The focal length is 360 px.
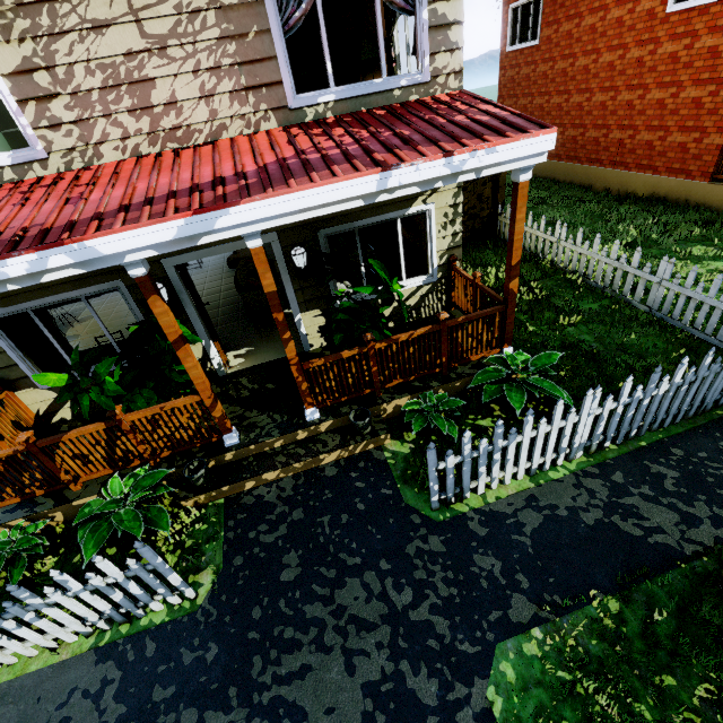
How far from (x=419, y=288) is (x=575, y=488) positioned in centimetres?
407

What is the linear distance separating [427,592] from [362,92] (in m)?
6.18

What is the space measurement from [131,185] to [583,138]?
1474 cm

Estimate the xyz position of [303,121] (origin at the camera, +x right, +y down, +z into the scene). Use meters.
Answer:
(-0.79, -3.25, 4.89)

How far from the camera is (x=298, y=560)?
4211 millimetres

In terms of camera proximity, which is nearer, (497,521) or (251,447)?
(497,521)

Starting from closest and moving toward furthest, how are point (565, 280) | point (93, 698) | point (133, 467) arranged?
point (93, 698), point (133, 467), point (565, 280)

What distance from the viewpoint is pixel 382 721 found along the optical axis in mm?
3045

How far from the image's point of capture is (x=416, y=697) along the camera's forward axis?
313 cm

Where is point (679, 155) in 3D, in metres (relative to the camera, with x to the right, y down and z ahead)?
(8.78, -5.69, 9.98)

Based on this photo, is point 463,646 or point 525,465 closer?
point 463,646

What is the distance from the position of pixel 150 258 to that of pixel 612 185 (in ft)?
46.2

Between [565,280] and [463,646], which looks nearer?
[463,646]

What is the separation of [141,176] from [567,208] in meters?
12.5

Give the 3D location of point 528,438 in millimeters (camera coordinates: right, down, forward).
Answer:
(1910, 887, 4145)

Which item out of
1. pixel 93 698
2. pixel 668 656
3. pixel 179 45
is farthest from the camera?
pixel 179 45

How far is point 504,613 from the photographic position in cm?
350

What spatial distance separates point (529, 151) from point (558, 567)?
4401 millimetres

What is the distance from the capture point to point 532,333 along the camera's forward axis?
659cm

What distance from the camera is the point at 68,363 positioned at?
6.28 metres

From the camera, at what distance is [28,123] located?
419 centimetres

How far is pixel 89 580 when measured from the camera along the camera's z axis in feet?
11.3

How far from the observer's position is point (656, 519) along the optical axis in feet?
13.0
